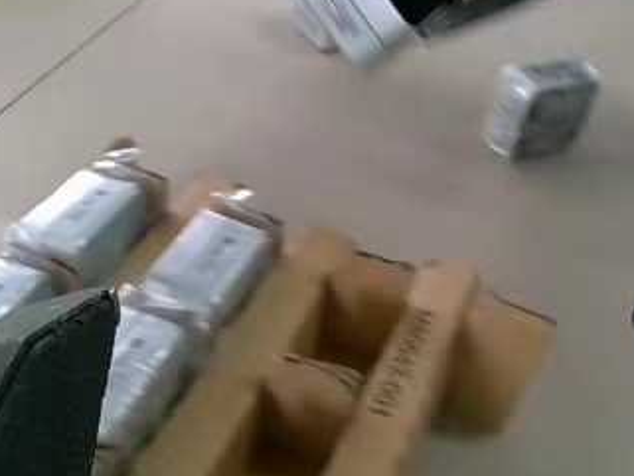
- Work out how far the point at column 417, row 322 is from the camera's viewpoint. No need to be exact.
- approx. 23 centimetres
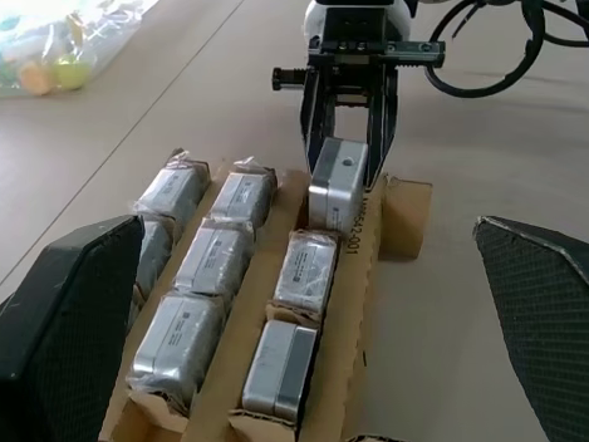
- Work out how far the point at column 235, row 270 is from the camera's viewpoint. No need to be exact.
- approx. 24 centimetres
